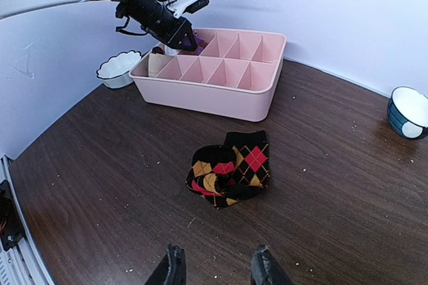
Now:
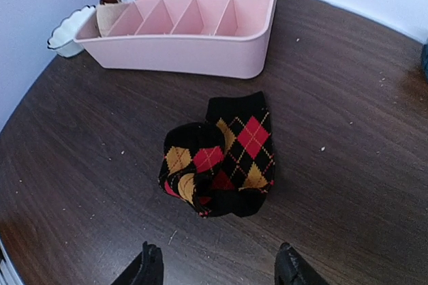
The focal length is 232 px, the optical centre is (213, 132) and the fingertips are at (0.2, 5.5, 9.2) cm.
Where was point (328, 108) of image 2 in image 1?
[311, 144]
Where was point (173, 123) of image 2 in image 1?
[199, 146]
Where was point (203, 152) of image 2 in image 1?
[220, 165]
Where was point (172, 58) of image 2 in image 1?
[203, 101]
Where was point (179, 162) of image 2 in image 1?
[202, 171]
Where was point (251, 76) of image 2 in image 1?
[258, 120]
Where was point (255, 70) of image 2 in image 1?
[261, 116]
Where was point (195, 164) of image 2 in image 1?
[214, 172]
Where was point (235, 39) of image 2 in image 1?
[249, 92]
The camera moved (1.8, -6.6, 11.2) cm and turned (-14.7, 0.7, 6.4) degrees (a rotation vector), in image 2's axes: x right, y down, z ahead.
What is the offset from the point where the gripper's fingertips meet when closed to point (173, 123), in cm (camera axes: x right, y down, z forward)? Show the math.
Match in image 1: (199, 146)
Lens distortion: small
Without the rotation = (199, 146) rotated by (14.7, -0.7, -6.4) degrees = (194, 88)
Shift in y = 88 - 123 = -35 px
Pixels from centre = 88 - 132 = -44 px
Depth = (focal length * move down - pixels from centre * move ahead) / shift = (232 * (-6.6) - (-44) * 11.2) / (-35) = (-1531.2 - (-492.8)) / (-35) = -1038.4 / (-35) = 29.7 cm
Right of the camera ≈ -5.3 cm
Down from the camera ≈ -1.1 cm
From the fingertips = (right, down, depth) - fingertips = (-5.3, -1.1, 29.7) - (0.2, 5.5, 9.2) = (-5.5, -6.6, 20.5) cm
If I closed now, would that point be between the fingertips? no
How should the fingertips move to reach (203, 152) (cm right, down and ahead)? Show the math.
Match in image 1: (220, 165)
Lens distortion: small
Without the rotation = (220, 165) rotated by (14.7, -0.7, -6.4) degrees = (217, 104)
Shift in y = 104 - 152 = -48 px
Pixels from centre = 104 - 132 = -28 px
Depth = (focal length * move down - pixels from centre * move ahead) / shift = (232 * (-6.6) - (-28) * 11.2) / (-48) = (-1531.2 - (-313.6)) / (-48) = -1217.6 / (-48) = 25.4 cm
Right of the camera = (x - centre x) * depth / focal length = (203 - 213) * 25.4 / 232 = -1.1 cm
Down from the camera = (y - centre y) * depth / focal length = (152 - 132) * 25.4 / 232 = 2.2 cm
From the fingertips = (right, down, depth) - fingertips = (-1.1, 2.2, 25.4) - (0.2, 5.5, 9.2) = (-1.3, -3.3, 16.2) cm
If I closed now, would that point be between the fingertips? no
